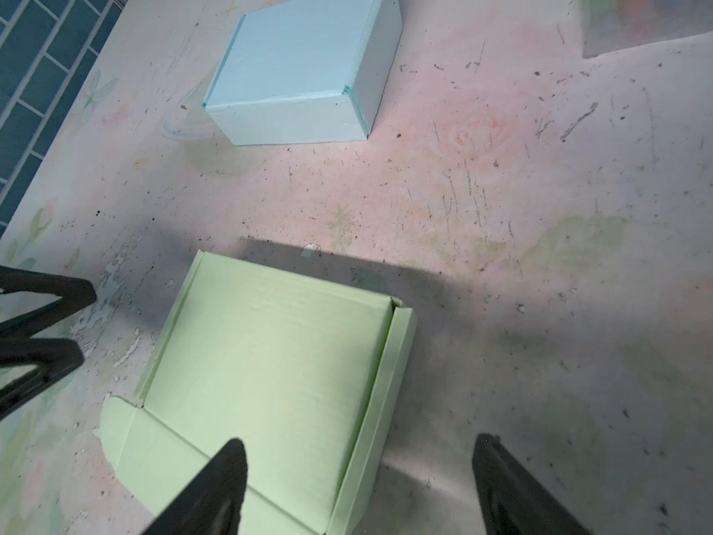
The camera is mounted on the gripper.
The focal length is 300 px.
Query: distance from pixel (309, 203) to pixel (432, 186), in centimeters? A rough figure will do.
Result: 10
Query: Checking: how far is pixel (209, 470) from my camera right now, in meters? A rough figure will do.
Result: 0.08
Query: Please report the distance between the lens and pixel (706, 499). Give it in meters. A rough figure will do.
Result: 0.12
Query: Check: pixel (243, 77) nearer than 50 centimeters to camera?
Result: yes
